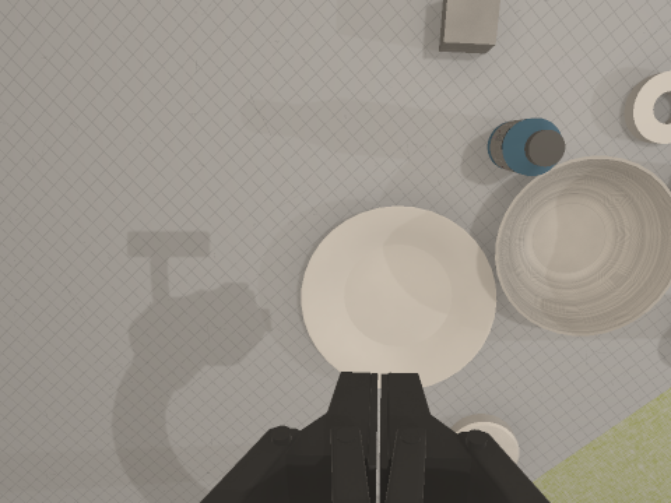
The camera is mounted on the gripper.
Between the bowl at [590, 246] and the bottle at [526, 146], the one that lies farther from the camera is the bowl.
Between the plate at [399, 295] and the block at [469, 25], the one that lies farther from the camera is the plate.
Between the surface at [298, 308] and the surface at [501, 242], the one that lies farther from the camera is the surface at [298, 308].
